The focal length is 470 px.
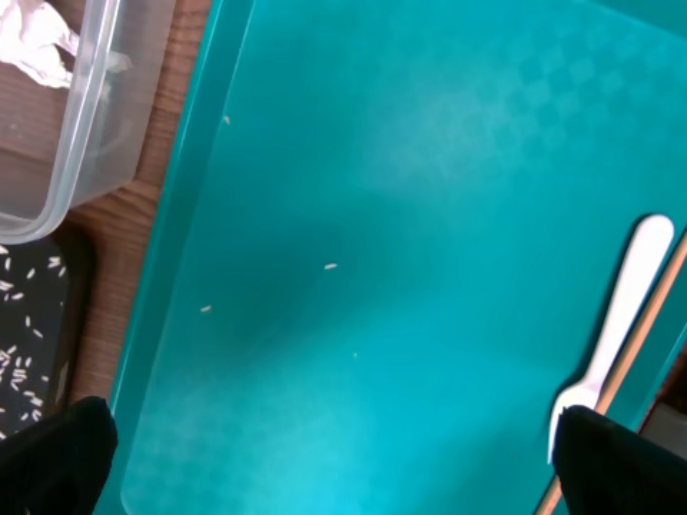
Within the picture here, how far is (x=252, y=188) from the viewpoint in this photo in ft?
0.820

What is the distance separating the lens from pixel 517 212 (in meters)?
0.261

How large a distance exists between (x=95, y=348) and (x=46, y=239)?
0.226 ft

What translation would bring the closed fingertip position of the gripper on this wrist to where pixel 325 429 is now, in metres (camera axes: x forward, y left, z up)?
(0.192, 0.009, -0.073)

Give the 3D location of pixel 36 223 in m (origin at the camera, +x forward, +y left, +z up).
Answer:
(0.155, 0.104, 0.011)

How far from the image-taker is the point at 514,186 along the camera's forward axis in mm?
258

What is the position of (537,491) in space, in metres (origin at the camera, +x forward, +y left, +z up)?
(0.305, -0.127, -0.154)

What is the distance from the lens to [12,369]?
26.6cm

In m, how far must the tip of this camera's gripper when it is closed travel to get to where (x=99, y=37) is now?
0.137

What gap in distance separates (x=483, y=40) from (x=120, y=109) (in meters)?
0.180

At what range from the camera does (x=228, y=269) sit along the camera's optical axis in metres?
0.260

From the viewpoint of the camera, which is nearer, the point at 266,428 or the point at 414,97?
the point at 414,97

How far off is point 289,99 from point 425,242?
0.107 m

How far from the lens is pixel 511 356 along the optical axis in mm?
281

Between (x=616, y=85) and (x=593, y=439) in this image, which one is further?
(x=616, y=85)

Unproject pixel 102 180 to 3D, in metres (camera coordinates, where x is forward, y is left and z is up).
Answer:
(0.206, 0.108, 0.034)

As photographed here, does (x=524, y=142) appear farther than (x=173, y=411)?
No

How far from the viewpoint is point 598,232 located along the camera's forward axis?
266 millimetres

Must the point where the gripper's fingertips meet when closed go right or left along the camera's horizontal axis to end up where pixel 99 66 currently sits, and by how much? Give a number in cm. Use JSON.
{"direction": "left", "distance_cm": 7.7}

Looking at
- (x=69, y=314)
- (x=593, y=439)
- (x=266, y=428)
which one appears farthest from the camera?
(x=266, y=428)

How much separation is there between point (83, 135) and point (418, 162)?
0.161 metres

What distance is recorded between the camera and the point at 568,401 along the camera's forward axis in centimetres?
28.4

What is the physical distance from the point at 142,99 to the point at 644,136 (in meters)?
0.266

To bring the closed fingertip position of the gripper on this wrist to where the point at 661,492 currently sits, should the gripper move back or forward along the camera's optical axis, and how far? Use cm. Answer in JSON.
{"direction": "back", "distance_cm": 2.8}

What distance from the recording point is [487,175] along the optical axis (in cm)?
25.5

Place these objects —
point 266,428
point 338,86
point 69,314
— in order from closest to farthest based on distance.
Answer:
point 338,86 → point 69,314 → point 266,428

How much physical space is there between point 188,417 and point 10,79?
20.9cm
